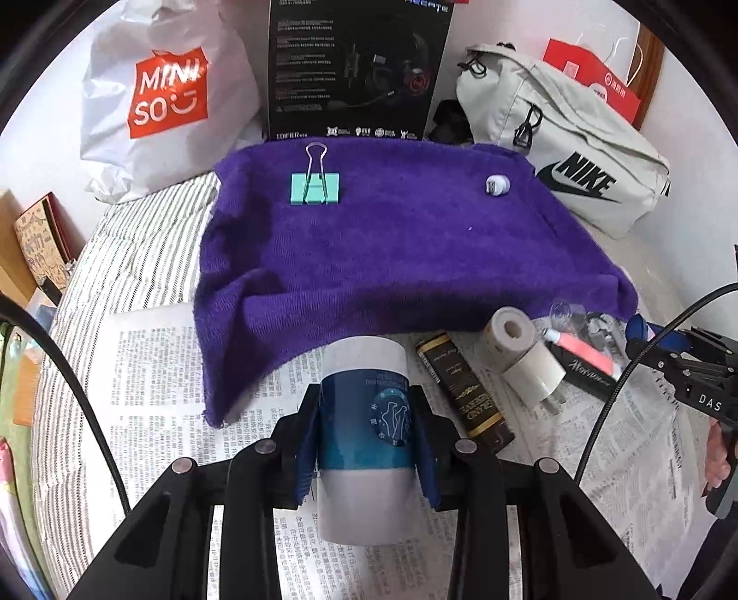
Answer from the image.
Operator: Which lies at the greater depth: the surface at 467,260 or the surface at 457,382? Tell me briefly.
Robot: I think the surface at 467,260.
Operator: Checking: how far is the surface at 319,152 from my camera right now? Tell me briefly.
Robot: 24.5 centimetres.
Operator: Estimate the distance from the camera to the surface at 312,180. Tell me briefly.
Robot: Around 22.0 centimetres.
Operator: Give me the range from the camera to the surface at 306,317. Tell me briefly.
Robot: It's roughly 13.6 centimetres from the lens.
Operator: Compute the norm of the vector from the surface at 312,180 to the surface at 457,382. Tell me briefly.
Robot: Roughly 19.6 centimetres.
